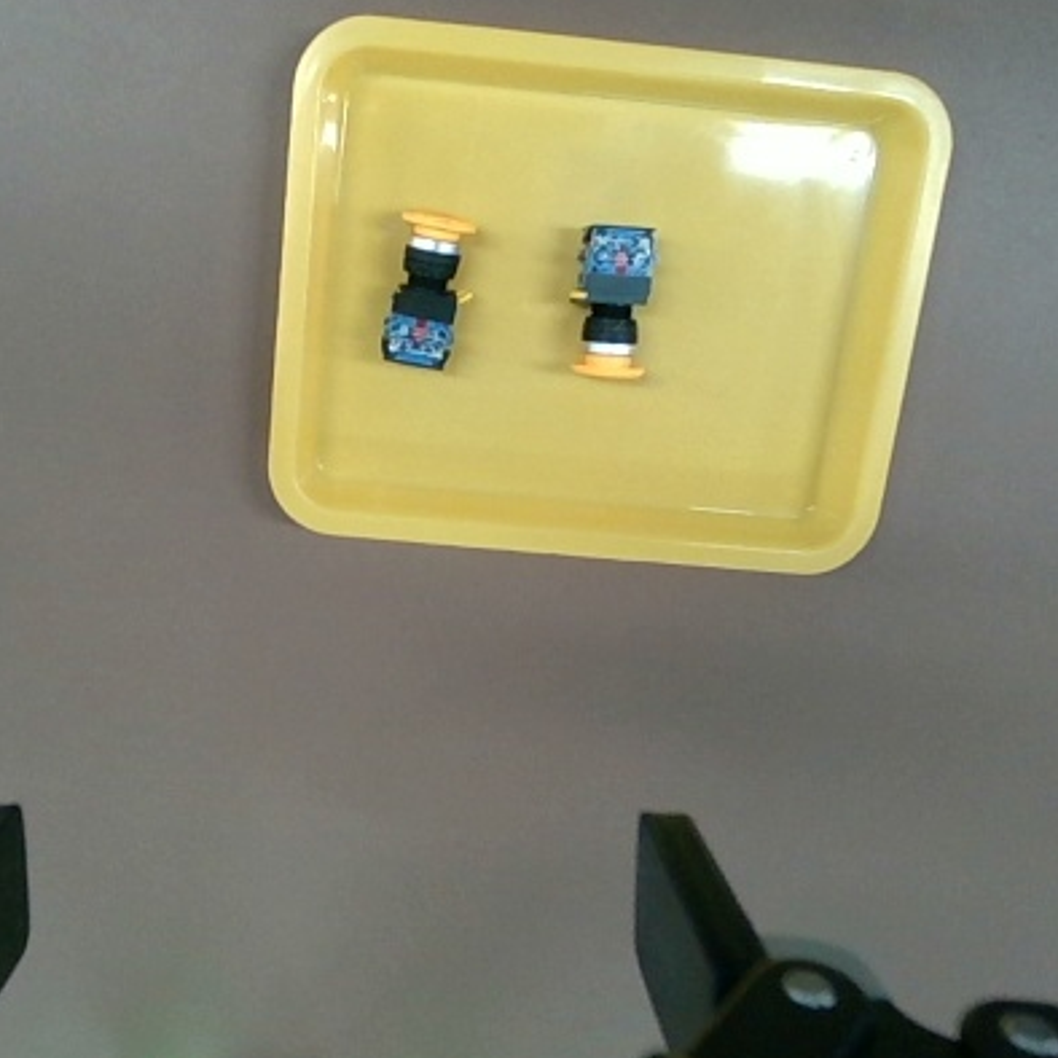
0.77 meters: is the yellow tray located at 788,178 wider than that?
nope
